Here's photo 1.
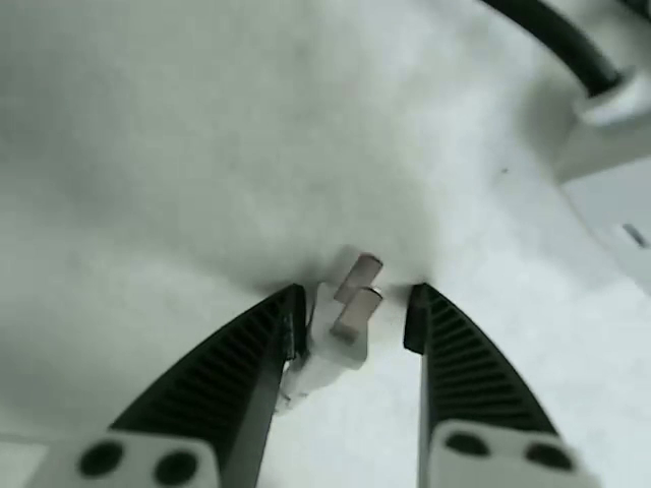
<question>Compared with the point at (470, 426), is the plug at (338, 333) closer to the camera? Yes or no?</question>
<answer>No</answer>
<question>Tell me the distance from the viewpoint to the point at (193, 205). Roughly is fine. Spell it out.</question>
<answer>Twelve centimetres</answer>
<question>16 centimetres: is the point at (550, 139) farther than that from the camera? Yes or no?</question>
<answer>No</answer>
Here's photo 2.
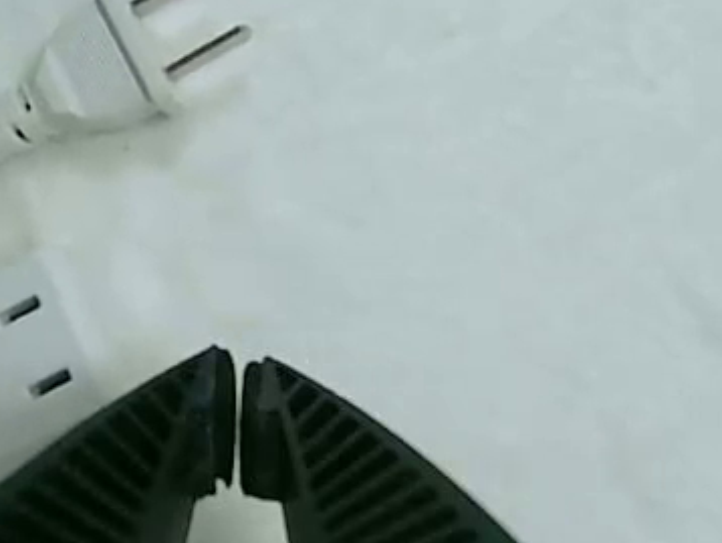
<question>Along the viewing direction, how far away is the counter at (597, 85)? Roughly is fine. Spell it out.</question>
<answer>Sixteen centimetres</answer>
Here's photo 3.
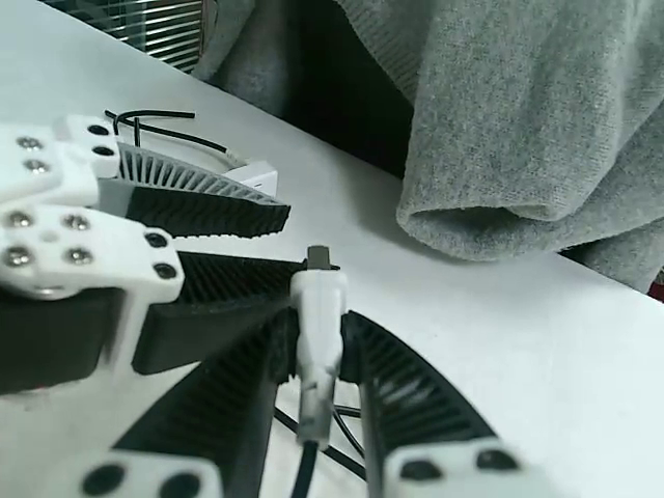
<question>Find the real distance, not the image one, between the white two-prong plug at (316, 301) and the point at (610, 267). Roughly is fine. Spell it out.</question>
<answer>Forty-three centimetres</answer>
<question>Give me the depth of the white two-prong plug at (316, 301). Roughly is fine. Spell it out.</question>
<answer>Thirteen centimetres</answer>
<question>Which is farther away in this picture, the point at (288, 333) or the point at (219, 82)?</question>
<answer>The point at (219, 82)</answer>
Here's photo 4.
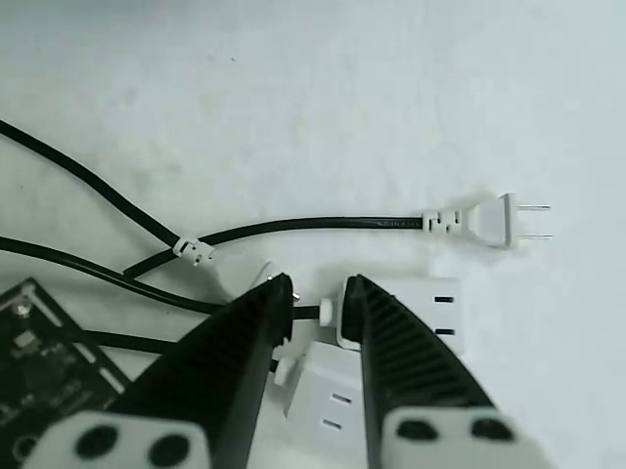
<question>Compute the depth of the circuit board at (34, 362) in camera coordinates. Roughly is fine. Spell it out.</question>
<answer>Eighteen centimetres</answer>
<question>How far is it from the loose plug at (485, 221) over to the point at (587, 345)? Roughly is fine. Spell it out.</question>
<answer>Seven centimetres</answer>
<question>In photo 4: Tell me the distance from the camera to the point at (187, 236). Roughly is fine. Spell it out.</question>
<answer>Twenty centimetres</answer>
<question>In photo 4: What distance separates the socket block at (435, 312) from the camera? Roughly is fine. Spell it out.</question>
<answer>Seventeen centimetres</answer>
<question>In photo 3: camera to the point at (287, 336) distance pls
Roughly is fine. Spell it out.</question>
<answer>Twelve centimetres</answer>
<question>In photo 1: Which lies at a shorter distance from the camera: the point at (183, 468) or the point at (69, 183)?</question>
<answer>The point at (183, 468)</answer>
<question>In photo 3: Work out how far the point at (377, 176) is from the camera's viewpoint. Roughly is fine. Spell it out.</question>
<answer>Fifty centimetres</answer>
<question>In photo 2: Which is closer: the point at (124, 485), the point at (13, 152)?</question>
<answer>The point at (124, 485)</answer>
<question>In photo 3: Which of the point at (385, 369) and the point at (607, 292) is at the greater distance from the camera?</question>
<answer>The point at (607, 292)</answer>
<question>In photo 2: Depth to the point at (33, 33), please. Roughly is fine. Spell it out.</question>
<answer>Sixteen centimetres</answer>
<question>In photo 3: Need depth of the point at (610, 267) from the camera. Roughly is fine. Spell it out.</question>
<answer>Forty-five centimetres</answer>
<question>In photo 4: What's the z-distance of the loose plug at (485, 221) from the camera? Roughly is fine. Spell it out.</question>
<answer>Nineteen centimetres</answer>
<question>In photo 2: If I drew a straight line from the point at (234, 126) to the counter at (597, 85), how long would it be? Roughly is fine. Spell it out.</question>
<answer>Six centimetres</answer>
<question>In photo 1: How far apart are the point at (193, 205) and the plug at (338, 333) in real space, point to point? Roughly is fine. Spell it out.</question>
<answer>Five centimetres</answer>
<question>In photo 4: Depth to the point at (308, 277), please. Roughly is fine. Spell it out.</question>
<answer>Nineteen centimetres</answer>
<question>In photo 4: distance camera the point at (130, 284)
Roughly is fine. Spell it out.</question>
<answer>Nineteen centimetres</answer>
